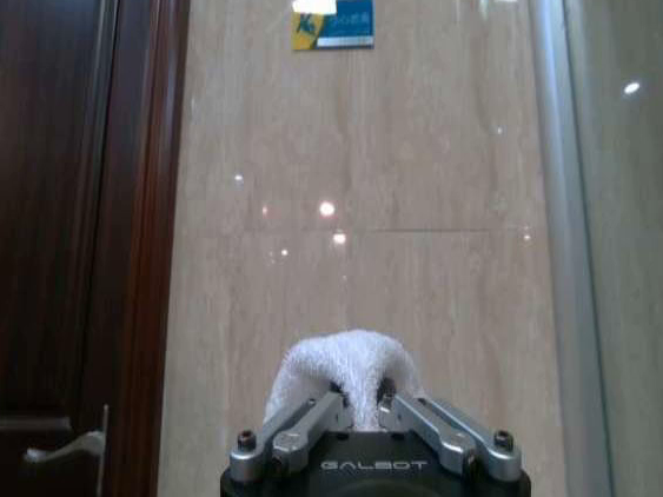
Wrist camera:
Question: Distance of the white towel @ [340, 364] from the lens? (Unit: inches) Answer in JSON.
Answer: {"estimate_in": 7.3}

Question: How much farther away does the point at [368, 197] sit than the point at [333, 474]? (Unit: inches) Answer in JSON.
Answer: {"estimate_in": 15.8}

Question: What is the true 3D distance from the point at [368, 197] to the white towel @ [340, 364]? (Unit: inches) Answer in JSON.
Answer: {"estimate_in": 13.8}

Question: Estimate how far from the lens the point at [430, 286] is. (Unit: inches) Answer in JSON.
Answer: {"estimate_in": 19.2}

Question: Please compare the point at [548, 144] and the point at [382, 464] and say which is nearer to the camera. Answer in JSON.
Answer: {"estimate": "point at [382, 464]"}

